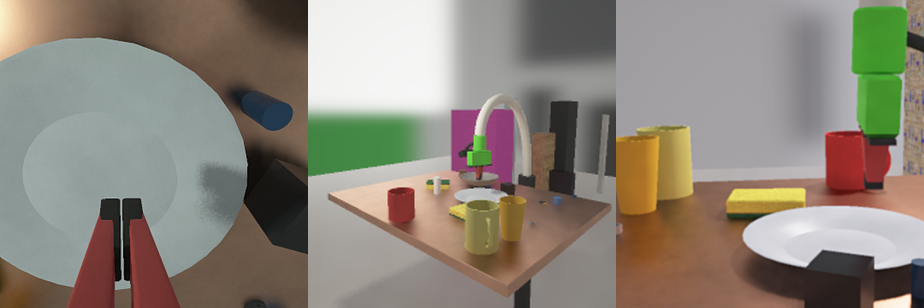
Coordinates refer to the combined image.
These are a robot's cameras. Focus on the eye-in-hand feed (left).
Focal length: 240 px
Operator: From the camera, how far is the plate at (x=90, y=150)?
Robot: 17.1 cm
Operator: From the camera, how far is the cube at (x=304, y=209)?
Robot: 16.1 cm
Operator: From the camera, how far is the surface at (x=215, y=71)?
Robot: 15.9 cm
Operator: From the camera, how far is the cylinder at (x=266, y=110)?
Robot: 14.3 cm
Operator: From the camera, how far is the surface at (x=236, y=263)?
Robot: 24.9 cm
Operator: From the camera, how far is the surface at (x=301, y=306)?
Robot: 29.3 cm
